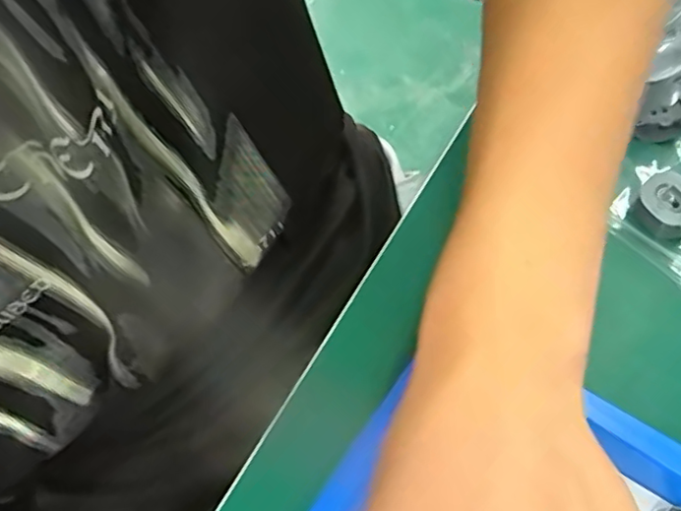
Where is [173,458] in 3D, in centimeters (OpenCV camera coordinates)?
(-9.4, 12.0, 37.3)

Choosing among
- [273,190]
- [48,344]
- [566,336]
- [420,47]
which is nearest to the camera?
[566,336]

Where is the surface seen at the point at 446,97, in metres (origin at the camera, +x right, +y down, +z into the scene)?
(0.214, -0.307, 1.189)

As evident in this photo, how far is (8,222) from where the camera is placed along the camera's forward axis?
0.23m

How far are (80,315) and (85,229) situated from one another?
50 mm

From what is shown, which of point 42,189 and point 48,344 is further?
point 48,344

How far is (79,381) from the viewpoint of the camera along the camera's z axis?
27.7cm

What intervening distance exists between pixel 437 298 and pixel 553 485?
0.07 m

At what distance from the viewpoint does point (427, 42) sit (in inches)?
47.06

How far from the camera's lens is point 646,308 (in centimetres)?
24.7

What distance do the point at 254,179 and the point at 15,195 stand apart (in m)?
0.09

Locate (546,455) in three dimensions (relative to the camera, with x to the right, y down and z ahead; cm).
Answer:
(5.5, 5.3, 15.0)

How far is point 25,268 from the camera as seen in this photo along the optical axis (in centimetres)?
24.6

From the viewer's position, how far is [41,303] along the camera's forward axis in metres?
0.26

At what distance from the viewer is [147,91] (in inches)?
9.74

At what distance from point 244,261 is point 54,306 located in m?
0.08

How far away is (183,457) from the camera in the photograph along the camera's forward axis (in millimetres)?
374

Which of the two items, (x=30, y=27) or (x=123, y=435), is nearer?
(x=30, y=27)

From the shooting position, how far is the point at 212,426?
1.233 ft

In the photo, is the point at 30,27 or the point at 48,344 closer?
the point at 30,27

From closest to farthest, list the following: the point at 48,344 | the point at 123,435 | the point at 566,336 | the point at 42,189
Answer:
the point at 566,336
the point at 42,189
the point at 48,344
the point at 123,435

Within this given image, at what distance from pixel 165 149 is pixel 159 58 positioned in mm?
36

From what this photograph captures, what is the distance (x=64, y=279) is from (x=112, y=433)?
0.14 m
